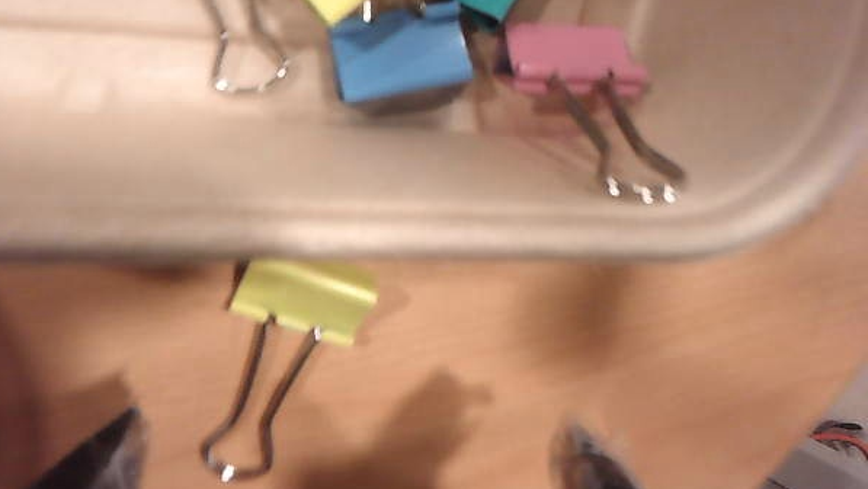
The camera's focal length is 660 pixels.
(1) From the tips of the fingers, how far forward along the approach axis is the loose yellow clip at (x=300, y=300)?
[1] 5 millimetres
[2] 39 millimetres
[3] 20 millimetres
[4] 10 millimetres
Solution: 2
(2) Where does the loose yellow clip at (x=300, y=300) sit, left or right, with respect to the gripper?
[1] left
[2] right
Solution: 1
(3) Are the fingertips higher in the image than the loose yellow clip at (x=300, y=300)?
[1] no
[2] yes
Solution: 1
